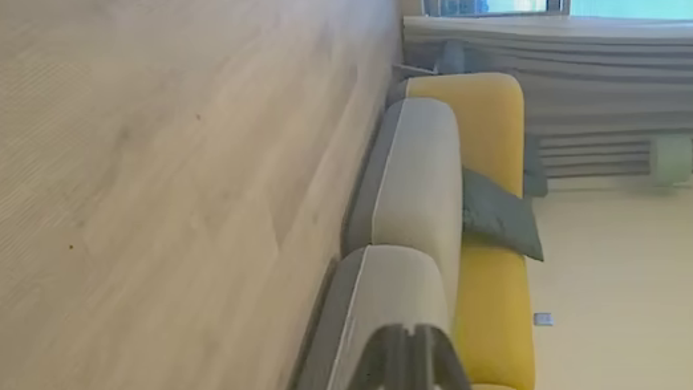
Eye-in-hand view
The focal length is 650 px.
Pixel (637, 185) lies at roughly 4134 mm from the camera.
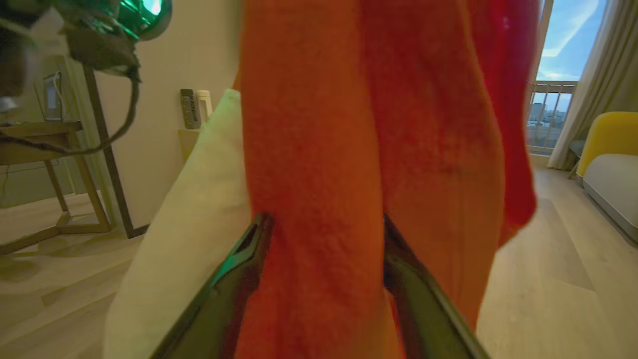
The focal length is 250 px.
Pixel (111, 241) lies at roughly 1270 mm from the camera.
